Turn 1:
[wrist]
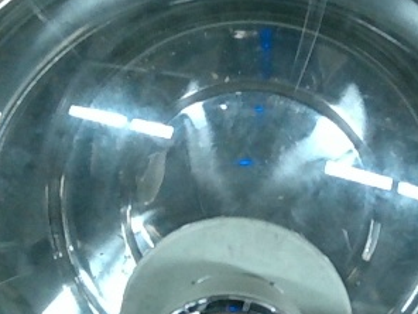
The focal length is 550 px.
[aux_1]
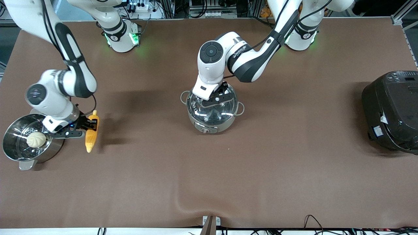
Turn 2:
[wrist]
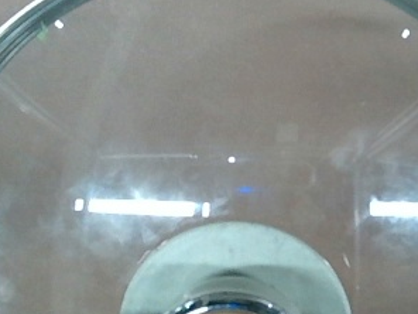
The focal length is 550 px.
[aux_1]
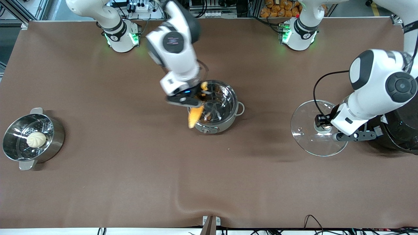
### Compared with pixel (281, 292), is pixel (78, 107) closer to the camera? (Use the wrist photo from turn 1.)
No

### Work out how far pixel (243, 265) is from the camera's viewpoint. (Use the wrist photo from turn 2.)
The camera is 15.7 cm from pixel (243, 265).

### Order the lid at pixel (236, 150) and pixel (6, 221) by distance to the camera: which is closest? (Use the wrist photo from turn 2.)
It looks like pixel (6, 221) is nearer.

